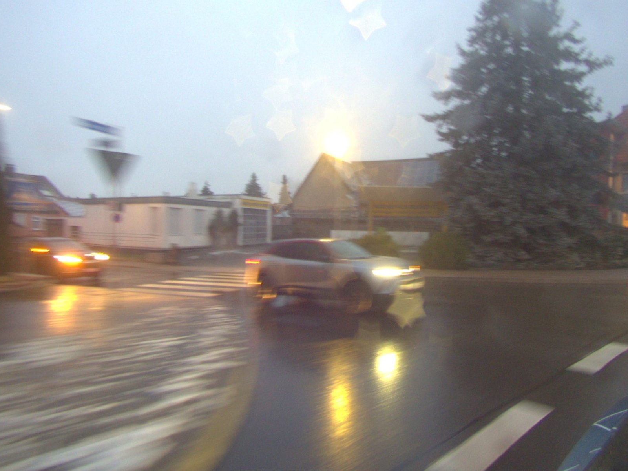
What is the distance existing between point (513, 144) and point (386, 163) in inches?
1220

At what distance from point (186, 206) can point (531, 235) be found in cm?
2035

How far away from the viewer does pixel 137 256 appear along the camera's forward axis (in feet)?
75.5

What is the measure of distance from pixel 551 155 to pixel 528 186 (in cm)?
207

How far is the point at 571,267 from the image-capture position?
15140 millimetres

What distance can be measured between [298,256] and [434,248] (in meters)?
8.73

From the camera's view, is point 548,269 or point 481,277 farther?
point 548,269

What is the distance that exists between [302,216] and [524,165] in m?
27.1

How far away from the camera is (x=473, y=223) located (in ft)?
56.2

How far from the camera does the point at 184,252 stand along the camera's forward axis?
24.1 meters

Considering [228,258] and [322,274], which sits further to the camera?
[228,258]

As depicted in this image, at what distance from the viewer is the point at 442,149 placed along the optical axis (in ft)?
64.9

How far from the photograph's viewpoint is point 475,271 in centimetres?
1455

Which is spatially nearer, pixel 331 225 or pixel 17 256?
pixel 17 256

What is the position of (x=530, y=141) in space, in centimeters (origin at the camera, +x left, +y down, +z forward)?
(-879, -370, 1631)

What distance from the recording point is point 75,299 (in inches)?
344

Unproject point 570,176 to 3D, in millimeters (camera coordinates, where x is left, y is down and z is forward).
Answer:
(-11477, -2575, 18143)

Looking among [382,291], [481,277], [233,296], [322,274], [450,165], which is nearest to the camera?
[382,291]

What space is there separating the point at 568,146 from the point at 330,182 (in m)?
28.8

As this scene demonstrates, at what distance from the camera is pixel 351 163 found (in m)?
51.2

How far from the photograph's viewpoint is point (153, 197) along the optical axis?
24.9 meters

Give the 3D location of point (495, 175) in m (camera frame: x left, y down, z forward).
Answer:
(-7.40, -2.38, 16.37)

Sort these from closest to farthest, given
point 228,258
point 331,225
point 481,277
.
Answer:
point 481,277 < point 228,258 < point 331,225
